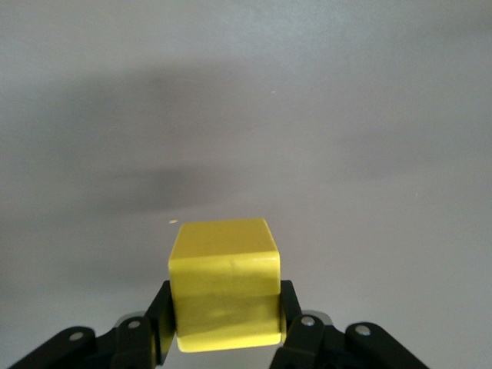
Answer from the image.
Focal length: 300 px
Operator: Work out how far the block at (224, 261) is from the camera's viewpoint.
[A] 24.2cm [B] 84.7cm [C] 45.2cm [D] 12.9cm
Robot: D
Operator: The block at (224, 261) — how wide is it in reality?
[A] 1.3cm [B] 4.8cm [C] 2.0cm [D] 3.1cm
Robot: B
